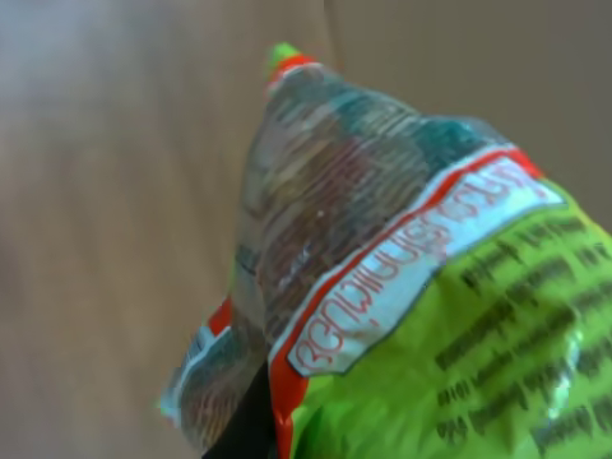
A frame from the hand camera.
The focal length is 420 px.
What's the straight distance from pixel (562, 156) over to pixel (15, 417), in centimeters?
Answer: Roughly 47.9 cm.
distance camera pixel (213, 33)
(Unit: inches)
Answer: 15.8 in.
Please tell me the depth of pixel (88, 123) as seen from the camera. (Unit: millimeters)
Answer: Approximately 332 mm.
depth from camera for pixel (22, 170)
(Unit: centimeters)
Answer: About 30.4 cm.
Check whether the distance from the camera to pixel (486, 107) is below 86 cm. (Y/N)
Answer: Y
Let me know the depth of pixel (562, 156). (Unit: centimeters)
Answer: 34.7 cm, roughly.
